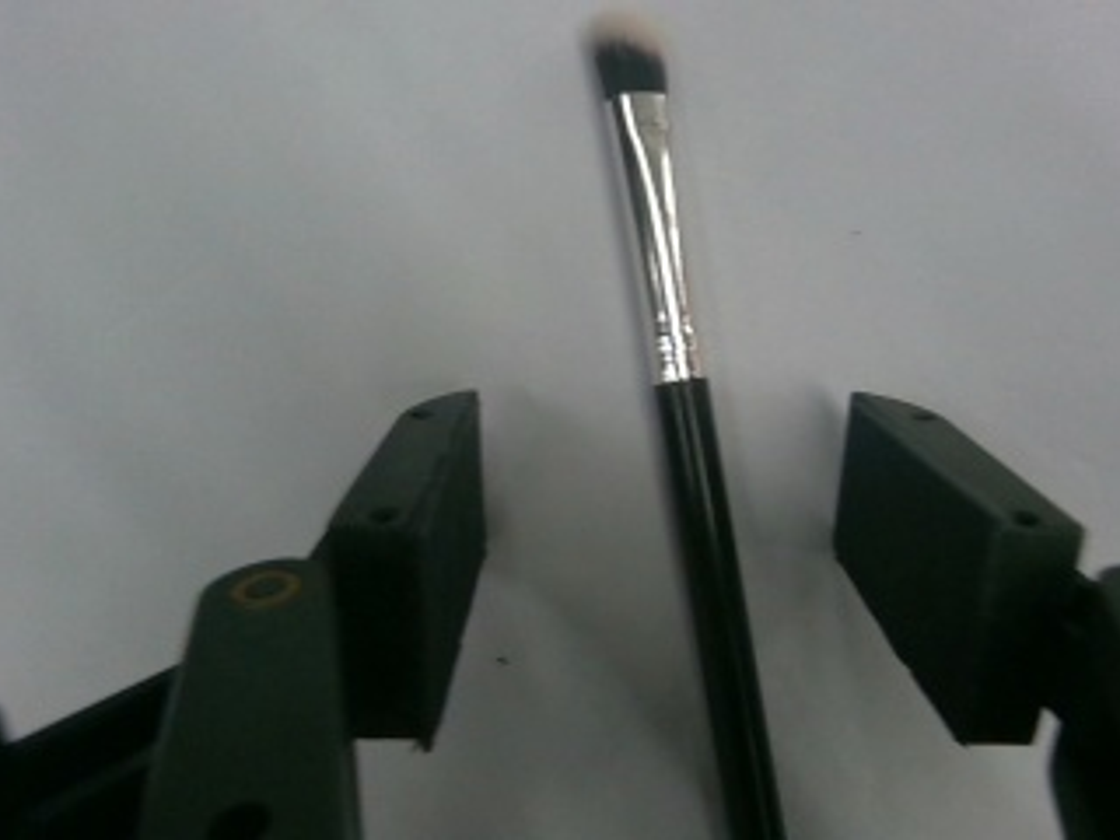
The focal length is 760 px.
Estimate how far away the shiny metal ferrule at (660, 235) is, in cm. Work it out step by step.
True span ≈ 4.2 cm
Opposite edges: (635, 92), (685, 378)
Span in the image = sqrt((685 - 635)^2 + (378 - 92)^2) = 290 px
Depth = focal length * true span / span in the image = 760 * 4.2 / 290 = 11.0 cm
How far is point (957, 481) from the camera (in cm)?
7.1
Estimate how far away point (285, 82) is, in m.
0.111
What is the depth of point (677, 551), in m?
0.109
